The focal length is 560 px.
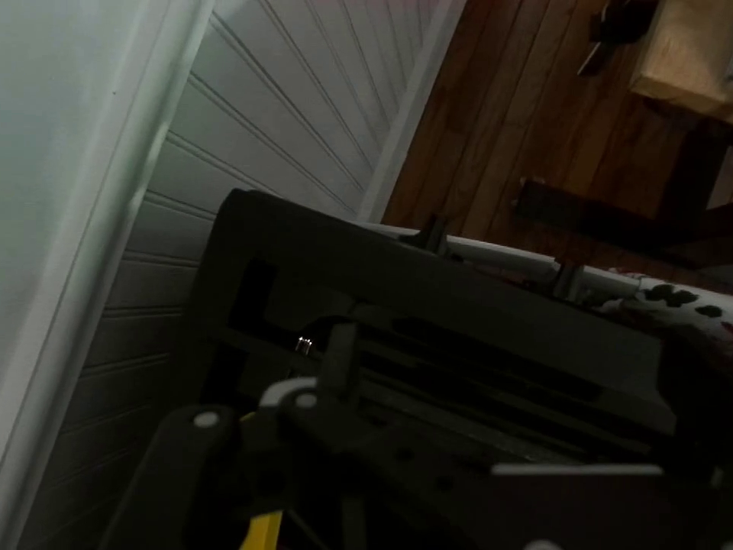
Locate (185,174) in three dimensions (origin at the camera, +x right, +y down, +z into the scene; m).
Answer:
(-0.140, -0.078, 0.448)

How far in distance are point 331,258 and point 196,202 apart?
212 millimetres

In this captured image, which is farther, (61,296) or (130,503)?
(61,296)

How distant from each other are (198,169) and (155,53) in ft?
0.37

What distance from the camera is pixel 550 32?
133.0 centimetres

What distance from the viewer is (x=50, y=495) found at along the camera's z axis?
1.385 ft

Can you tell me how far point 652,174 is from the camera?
1.25 m

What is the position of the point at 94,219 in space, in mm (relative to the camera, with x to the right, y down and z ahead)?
(-168, -34, 360)

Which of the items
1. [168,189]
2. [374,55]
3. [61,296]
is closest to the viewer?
[61,296]

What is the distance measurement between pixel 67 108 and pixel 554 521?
0.34m

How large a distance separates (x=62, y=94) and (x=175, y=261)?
0.18 meters

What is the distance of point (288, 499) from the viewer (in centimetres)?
11.8

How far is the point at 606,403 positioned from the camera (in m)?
0.29

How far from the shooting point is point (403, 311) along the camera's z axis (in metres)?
0.30

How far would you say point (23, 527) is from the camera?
0.40 meters

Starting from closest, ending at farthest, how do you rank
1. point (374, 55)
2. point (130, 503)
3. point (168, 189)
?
point (130, 503), point (168, 189), point (374, 55)

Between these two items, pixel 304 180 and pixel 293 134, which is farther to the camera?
pixel 304 180

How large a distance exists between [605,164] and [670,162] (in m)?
0.15

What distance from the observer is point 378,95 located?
0.97 m

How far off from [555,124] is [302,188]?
81.3cm

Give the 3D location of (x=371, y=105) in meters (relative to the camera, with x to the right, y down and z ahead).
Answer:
(0.009, -0.285, 0.948)

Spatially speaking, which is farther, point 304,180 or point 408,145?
point 408,145

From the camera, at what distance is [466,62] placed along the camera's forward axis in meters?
1.35
